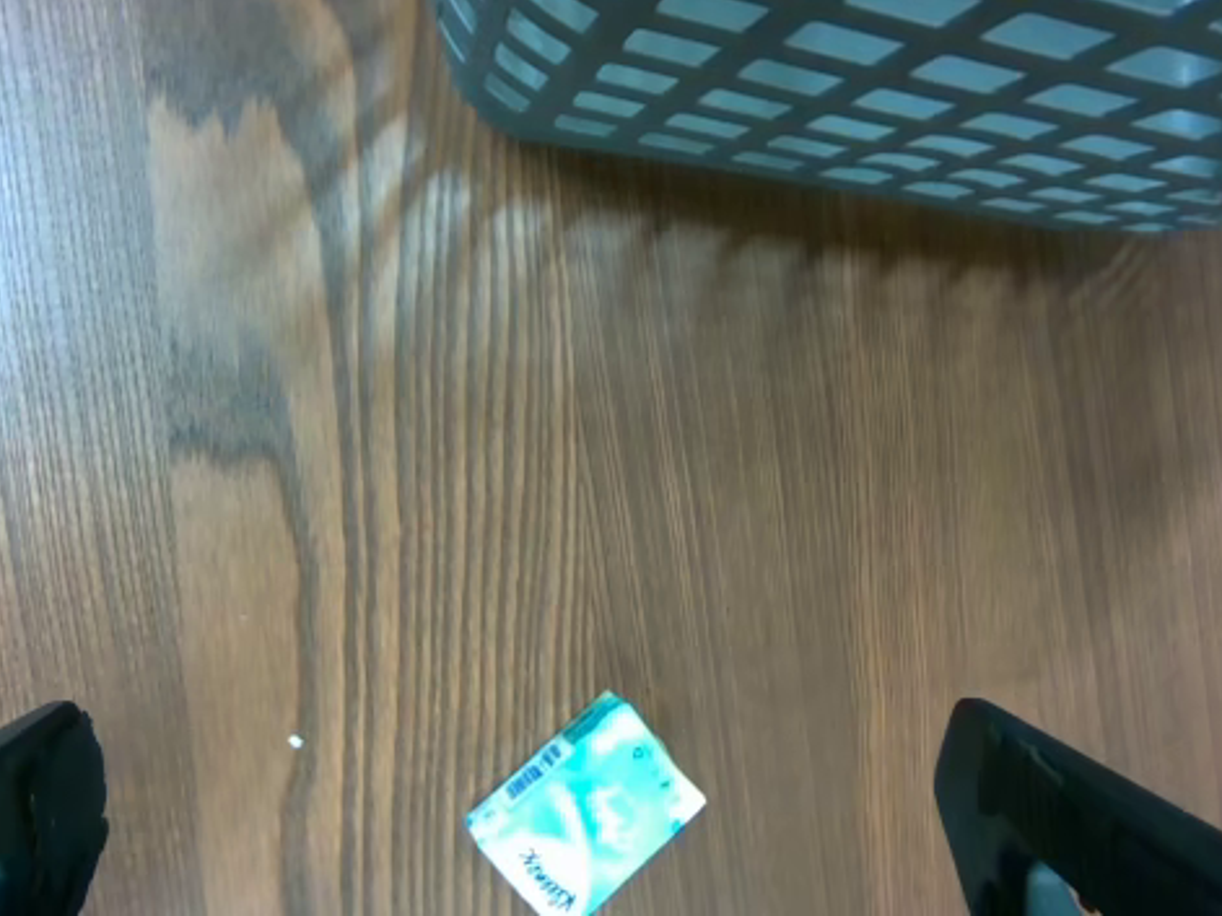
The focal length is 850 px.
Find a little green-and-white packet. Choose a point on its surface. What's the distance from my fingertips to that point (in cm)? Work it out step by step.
Where the fingertips would meet: pixel (512, 749), depth ≈ 9.5 cm
Little green-and-white packet: pixel (585, 805), depth ≈ 30.7 cm
Ahead = object depth − fingertip depth = 30.7 − 9.5 = 21.2 cm
Right of the fingertips ≈ 2.4 cm
Down from the fingertips ≈ 9.6 cm
Distance = √(ahead² + right² + down²) = √(21.2² + 2.4² + 9.6²) = 23.4 cm
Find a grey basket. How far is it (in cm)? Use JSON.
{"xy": [857, 89], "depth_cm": 22.4}
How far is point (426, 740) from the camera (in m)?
0.32
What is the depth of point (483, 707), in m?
0.32
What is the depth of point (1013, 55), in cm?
19.5
